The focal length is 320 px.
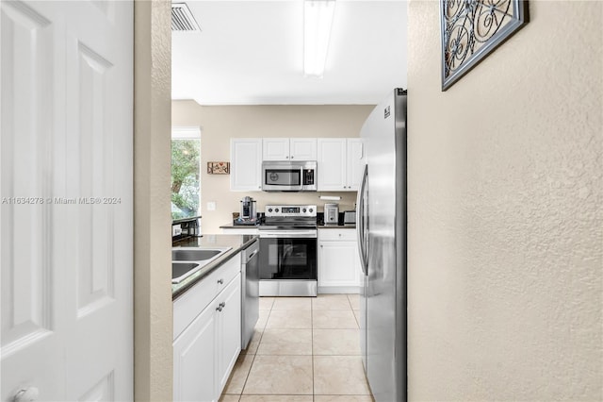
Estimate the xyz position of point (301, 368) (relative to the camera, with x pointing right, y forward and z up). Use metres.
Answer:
(0.00, 2.35, -1.22)

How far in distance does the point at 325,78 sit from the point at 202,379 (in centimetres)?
340

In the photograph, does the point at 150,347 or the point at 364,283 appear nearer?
the point at 150,347

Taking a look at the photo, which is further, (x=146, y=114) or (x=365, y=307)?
(x=365, y=307)

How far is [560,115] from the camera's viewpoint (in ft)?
1.86

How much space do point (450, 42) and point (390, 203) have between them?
2.38 ft

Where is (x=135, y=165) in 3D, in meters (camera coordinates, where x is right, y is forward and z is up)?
(-0.48, 0.94, 0.10)

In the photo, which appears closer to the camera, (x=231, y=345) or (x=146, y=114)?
(x=146, y=114)

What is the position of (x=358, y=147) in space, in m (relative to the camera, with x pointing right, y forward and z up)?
(0.80, 4.54, 0.75)

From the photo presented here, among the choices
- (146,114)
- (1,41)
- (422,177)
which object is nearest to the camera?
(1,41)

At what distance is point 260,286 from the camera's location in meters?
4.09

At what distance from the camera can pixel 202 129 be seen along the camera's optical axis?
488cm

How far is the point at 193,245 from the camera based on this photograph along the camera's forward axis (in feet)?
7.48

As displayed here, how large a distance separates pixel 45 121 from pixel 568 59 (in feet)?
3.17

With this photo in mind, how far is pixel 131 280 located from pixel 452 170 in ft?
3.32

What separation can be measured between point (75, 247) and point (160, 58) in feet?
2.07

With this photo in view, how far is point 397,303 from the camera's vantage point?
4.81ft

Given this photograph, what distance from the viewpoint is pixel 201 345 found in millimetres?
1499

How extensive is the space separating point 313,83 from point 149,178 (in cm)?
344

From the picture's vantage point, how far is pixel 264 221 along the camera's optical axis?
4.66 m

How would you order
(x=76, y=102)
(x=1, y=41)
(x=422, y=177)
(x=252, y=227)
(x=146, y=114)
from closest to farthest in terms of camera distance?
(x=1, y=41) → (x=76, y=102) → (x=146, y=114) → (x=422, y=177) → (x=252, y=227)

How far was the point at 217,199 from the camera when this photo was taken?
4.91 m

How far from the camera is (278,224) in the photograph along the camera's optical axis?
443 centimetres
